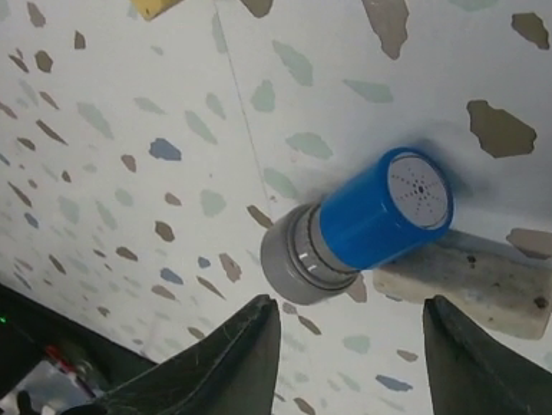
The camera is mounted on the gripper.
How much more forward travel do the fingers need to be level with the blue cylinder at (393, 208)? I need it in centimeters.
About 1.7 cm, forward only.
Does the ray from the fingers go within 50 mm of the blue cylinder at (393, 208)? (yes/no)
Yes.
